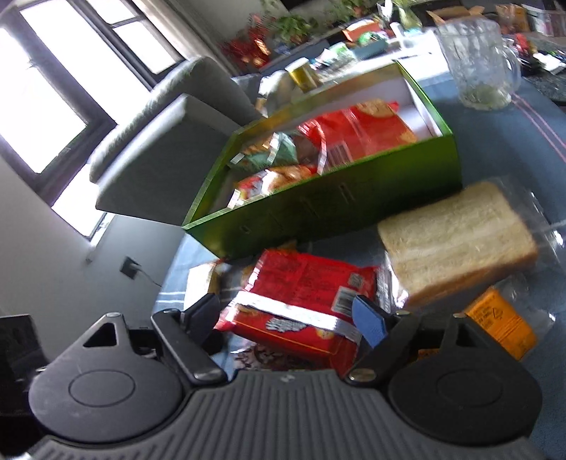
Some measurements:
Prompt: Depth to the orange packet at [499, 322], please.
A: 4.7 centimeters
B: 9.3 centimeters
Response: B: 9.3 centimeters

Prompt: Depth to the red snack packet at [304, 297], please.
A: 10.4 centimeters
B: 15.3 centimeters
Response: B: 15.3 centimeters

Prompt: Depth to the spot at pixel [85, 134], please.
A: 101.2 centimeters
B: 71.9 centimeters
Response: A: 101.2 centimeters

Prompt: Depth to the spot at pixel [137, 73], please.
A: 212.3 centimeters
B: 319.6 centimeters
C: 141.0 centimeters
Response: C: 141.0 centimeters

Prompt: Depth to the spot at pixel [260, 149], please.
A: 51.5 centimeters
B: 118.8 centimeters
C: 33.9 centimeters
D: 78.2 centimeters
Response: C: 33.9 centimeters

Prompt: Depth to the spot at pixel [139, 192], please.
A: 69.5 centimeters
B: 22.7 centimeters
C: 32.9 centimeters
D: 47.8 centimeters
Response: A: 69.5 centimeters

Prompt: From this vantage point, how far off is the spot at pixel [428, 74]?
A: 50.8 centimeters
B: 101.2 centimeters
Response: A: 50.8 centimeters

